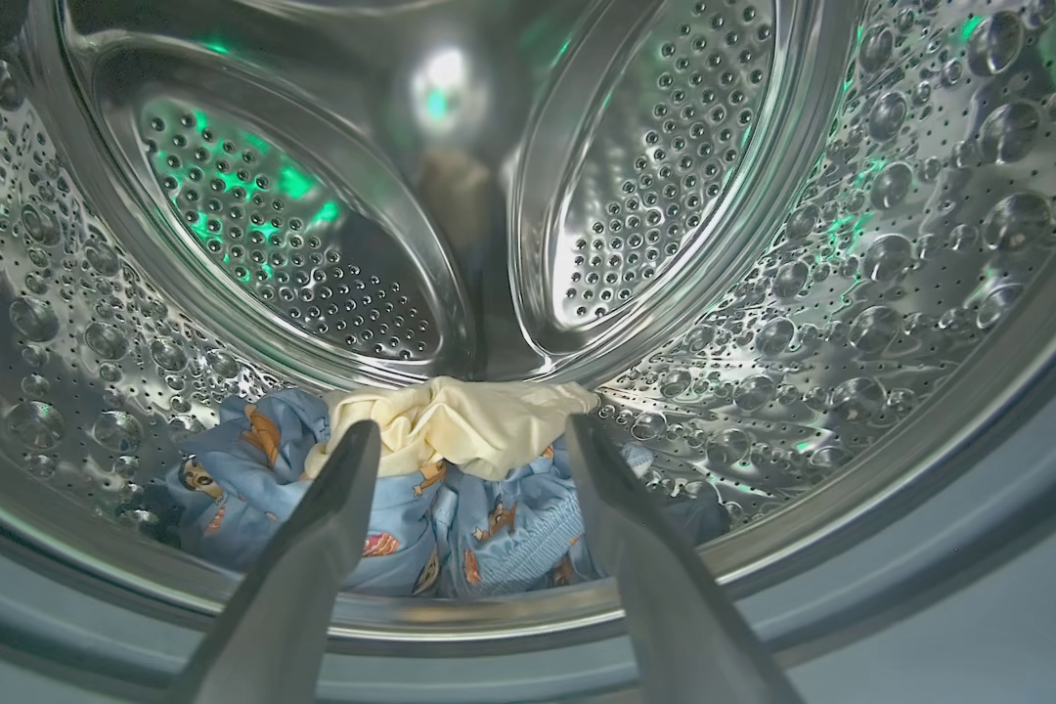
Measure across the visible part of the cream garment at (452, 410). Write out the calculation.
Actual span: about 4.2 cm
Opposite edges: (451, 463), (453, 379)
Span in the image = sqrt((453 - 451)^2 + (463 - 379)^2) = 84 px
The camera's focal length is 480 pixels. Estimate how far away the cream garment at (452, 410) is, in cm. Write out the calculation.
Distance from the camera = focal length * actual span / span in the image = 480 * 4.2 / 84 = 24.0 cm
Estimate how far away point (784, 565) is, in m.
0.15
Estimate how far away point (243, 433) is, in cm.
24.0
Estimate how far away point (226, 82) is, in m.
0.30
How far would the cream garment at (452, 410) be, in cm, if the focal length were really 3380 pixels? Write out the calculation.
Distance from the camera = focal length * actual span / span in the image = 3380 * 4.2 / 84 = 169.0 cm
